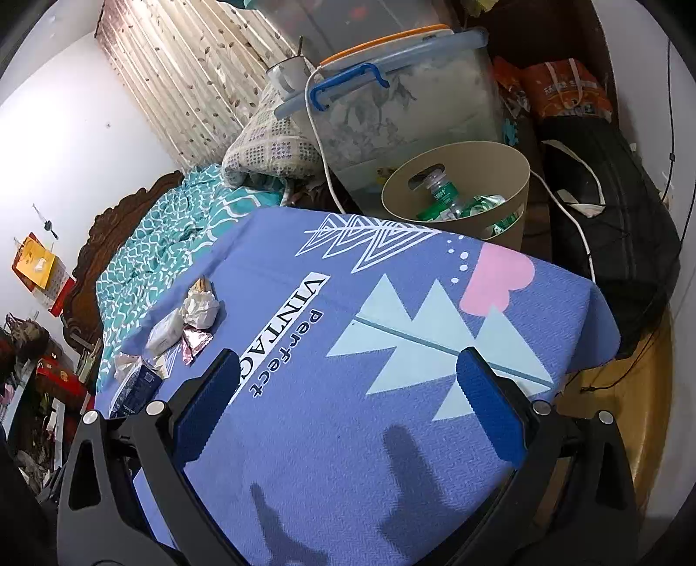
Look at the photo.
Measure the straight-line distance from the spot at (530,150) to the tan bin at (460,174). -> 44.6 centimeters
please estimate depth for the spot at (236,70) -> 102.7 centimeters
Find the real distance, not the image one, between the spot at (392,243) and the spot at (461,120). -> 29.5 centimeters
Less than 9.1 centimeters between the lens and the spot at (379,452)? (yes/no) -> no
